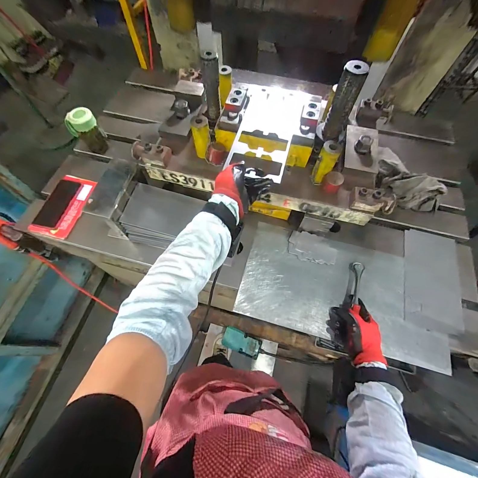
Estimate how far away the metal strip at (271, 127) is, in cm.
53.6
